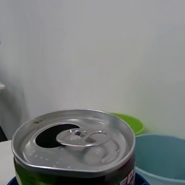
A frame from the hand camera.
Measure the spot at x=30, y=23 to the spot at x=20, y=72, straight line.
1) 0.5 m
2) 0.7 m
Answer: 1
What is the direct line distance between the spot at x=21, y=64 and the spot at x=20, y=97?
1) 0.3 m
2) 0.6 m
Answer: 1
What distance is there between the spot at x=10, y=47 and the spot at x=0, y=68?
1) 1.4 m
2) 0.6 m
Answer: 2
